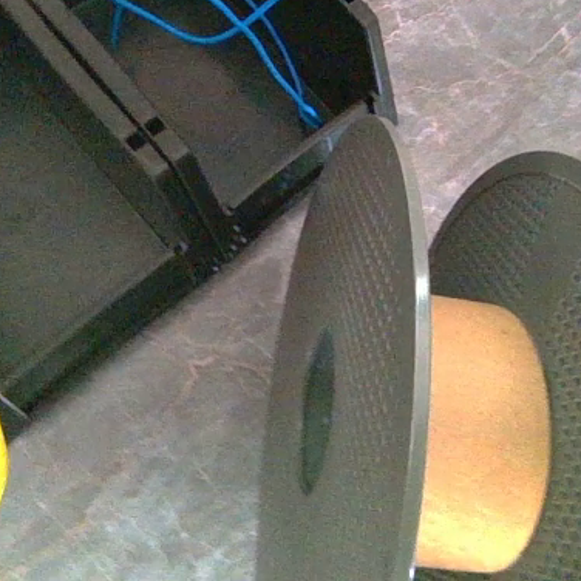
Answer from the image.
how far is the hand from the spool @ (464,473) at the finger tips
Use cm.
9cm in a straight line.
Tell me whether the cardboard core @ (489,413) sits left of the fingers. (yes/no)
No.
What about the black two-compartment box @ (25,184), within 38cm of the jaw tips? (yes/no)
Yes.
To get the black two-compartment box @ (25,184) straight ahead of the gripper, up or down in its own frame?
It's down in the gripper's frame.
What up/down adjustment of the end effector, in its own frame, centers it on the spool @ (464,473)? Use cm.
You'd move 7cm down.
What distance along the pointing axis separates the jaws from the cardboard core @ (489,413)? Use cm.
Roughly 6cm ahead of the tips.
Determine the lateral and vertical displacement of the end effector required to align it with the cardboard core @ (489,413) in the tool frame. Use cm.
You'd move 5cm to the right and 5cm down.
